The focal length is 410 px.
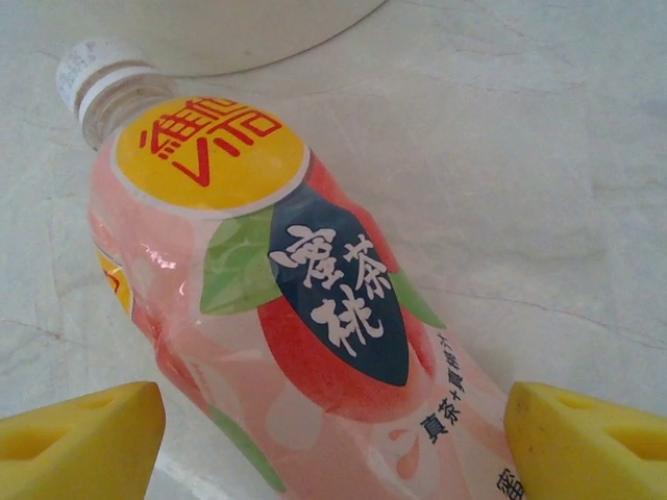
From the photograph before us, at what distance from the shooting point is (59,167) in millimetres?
174

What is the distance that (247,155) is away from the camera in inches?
3.74

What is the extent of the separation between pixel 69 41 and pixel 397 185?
0.530ft

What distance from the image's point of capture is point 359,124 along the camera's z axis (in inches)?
6.06

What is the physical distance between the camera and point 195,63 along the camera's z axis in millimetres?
163

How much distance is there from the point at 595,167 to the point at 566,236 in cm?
2.6

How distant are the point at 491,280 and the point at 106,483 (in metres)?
0.120

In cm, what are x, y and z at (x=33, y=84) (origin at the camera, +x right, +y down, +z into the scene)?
(-13.2, -7.5, 18.2)

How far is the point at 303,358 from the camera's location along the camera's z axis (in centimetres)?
8.1

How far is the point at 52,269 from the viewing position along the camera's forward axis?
0.168m

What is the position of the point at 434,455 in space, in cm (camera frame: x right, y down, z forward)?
(2.1, 4.1, 8.2)

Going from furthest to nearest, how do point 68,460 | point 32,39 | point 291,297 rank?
point 32,39, point 291,297, point 68,460

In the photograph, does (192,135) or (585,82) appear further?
(585,82)

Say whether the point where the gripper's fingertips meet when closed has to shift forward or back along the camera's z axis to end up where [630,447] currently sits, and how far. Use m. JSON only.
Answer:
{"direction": "back", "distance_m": 0.023}

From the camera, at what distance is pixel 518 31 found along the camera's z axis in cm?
14.9

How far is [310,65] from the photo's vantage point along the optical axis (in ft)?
0.527

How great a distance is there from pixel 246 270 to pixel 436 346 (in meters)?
0.046

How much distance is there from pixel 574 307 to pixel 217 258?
115 millimetres

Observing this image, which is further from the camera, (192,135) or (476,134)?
(476,134)

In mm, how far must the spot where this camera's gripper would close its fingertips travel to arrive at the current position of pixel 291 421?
14

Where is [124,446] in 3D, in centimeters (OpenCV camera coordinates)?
(-3.9, 3.7, 7.8)

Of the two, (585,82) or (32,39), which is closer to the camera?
(585,82)

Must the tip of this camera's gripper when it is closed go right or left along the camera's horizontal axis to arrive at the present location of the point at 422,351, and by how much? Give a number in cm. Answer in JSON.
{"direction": "right", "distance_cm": 1.9}

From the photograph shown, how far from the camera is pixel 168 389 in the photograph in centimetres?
15.2

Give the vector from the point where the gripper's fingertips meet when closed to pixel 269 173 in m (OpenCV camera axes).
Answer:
(-0.015, -0.053, 0.001)

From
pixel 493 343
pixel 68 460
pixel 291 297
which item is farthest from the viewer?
pixel 493 343

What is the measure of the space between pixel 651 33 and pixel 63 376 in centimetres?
25.0
